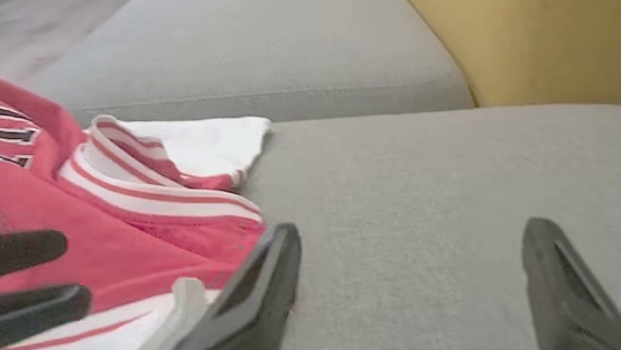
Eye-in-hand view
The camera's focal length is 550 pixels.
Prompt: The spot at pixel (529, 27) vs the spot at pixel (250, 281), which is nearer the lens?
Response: the spot at pixel (250, 281)

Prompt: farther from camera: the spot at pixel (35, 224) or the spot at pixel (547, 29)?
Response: the spot at pixel (547, 29)

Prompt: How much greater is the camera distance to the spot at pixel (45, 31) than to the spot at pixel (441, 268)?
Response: 88.6 inches

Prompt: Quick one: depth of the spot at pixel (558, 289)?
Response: 3.2 inches

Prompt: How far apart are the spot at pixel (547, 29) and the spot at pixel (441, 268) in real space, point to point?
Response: 16.1 inches

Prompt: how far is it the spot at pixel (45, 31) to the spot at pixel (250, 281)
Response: 107.4 inches

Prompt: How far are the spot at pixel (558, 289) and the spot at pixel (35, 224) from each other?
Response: 10.4 inches

